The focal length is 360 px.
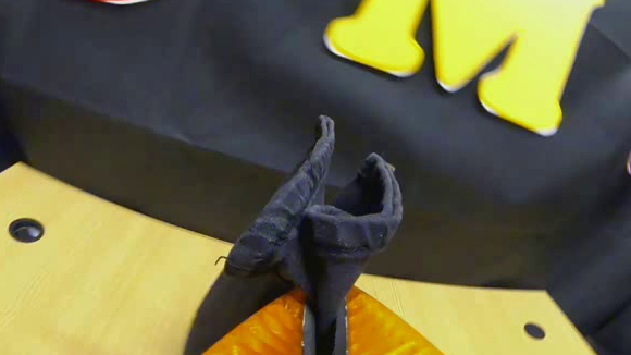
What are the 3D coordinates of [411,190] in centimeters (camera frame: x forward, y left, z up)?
(46.0, -13.0, -2.1)

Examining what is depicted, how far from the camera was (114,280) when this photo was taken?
1.276 feet

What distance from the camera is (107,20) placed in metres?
0.34

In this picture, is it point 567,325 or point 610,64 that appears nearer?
point 610,64

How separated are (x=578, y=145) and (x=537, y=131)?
0.349 feet

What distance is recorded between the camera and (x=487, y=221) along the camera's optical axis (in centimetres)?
50.4

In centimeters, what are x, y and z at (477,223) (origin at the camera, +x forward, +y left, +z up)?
(50.4, -25.3, -8.7)

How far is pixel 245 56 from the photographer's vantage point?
37.6cm

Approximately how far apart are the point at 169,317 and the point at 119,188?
0.766 ft

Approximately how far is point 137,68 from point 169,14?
0.276 feet

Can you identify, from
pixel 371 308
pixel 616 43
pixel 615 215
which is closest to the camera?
pixel 371 308

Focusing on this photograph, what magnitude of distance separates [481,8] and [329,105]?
0.790ft

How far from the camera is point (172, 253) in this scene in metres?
0.47

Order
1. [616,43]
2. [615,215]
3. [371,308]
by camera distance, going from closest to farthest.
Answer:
[371,308] → [616,43] → [615,215]

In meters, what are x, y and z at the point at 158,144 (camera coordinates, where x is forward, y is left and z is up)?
(0.421, 0.206, 0.045)

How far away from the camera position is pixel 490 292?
0.61m

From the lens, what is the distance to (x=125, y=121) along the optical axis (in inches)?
15.79

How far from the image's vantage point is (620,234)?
1.934 ft

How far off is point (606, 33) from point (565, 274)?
0.59 metres

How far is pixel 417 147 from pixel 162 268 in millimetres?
393

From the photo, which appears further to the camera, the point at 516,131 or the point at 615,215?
the point at 615,215

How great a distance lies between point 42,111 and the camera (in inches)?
15.16

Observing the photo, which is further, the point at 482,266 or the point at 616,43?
the point at 482,266
